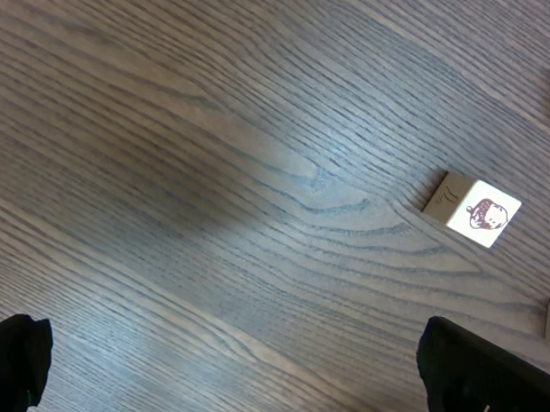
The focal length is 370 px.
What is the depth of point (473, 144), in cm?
22.8
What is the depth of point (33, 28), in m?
0.215
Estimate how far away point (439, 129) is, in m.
0.226
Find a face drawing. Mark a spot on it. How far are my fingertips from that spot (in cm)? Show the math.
Where the fingertips would meet: pixel (216, 338), depth ~ 9.5 cm
Face drawing: pixel (489, 216), depth ~ 20.6 cm
Forward = object depth - fingertip depth = 20.6 - 9.5 = 11.1 cm
Right of the fingertips ~ 15.2 cm
Down from the fingertips ~ -2.8 cm
Straight-line distance = sqrt(forward**2 + right**2 + down**2) = sqrt(11.1**2 + 15.2**2 + (-2.8)**2) = 19.0 cm
